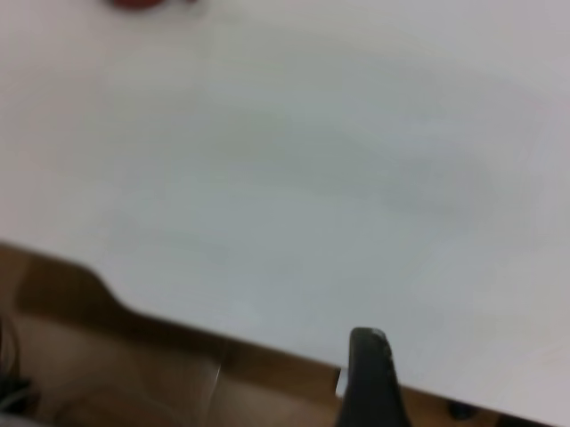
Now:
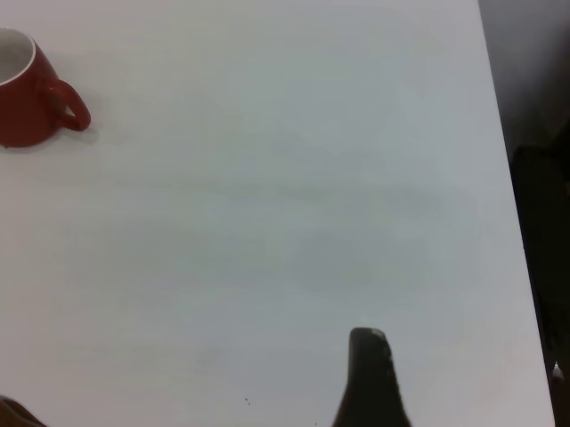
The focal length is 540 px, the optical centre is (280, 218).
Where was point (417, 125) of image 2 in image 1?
[554, 58]
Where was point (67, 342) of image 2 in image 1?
[150, 227]
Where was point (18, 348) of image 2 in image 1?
[104, 223]
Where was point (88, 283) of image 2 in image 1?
[176, 172]
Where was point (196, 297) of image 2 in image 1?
[279, 207]
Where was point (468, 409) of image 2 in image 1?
[536, 373]
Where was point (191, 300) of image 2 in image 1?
[273, 208]
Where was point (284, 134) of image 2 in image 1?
[401, 45]
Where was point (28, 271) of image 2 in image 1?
[120, 149]
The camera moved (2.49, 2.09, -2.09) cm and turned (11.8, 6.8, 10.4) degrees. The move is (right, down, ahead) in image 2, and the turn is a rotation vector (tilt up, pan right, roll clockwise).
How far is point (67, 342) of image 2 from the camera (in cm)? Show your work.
Match in image 1: (150, 227)
Lens distortion: small
Corrected for the turn = (150, 227) rotated by (-11.8, -6.8, -10.4) degrees = (89, 374)
Disparity in y = 374 - 342 = 32 px
Pixels from centre = 374 - 218 = 156 px
Depth = (focal length * move down - pixels from centre * move ahead) / disparity = (540 * 2.09 - 156 * (-2.09)) / 32 = (1128.6 - (-326.04)) / 32 = 1454.64 / 32 = 45.5 cm
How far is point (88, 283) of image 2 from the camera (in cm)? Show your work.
Match in image 1: (176, 172)
Lens distortion: small
Corrected for the turn = (176, 172) rotated by (-11.8, -6.8, -10.4) degrees = (110, 310)
Disparity in y = 310 - 283 = 27 px
Pixels from centre = 310 - 218 = 92 px
Depth = (focal length * move down - pixels from centre * move ahead) / disparity = (540 * 2.09 - 92 * (-2.09)) / 27 = (1128.6 - (-192.28)) / 27 = 1320.88 / 27 = 48.9 cm
